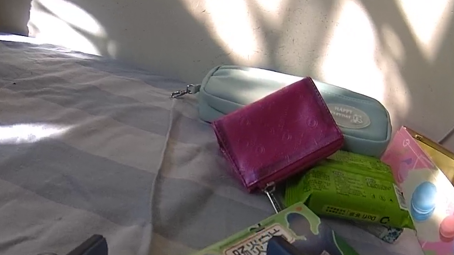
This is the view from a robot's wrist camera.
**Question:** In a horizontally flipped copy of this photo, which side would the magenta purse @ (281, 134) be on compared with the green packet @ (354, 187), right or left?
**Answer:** right

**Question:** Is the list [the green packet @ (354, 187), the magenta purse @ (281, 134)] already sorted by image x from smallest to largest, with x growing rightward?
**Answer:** no

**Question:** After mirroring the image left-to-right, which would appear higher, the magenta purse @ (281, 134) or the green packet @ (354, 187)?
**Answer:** the magenta purse

